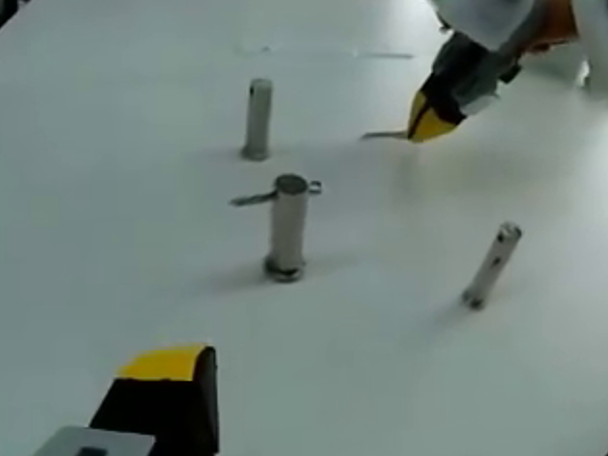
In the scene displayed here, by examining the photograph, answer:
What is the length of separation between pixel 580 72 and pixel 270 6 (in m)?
0.72

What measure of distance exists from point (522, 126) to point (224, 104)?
14.98 inches

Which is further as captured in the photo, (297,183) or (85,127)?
(85,127)

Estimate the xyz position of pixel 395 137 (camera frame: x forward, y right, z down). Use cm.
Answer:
(39.7, 9.2, -9.2)

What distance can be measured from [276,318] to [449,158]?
25.0cm

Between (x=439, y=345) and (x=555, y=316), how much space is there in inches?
3.69

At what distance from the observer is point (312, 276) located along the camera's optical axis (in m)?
0.26

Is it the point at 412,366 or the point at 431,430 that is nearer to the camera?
the point at 431,430

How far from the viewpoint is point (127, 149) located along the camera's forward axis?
329mm

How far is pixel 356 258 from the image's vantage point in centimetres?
26.9

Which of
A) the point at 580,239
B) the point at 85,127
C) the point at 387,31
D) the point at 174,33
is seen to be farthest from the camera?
the point at 387,31

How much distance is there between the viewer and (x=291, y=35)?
0.60m

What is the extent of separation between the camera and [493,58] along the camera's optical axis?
273 millimetres

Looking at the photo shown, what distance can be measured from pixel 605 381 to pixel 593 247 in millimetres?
149

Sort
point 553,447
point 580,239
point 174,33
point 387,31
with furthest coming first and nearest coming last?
1. point 387,31
2. point 174,33
3. point 580,239
4. point 553,447

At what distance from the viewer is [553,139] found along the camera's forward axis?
453 millimetres

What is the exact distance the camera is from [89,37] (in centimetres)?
51.7

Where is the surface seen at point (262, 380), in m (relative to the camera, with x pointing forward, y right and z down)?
(0.201, -0.025, 0.078)

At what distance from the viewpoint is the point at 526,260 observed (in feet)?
0.91

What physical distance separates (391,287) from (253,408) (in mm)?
118

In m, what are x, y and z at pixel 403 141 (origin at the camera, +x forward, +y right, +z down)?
(0.392, 0.099, -0.087)

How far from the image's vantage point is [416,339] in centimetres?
22.5
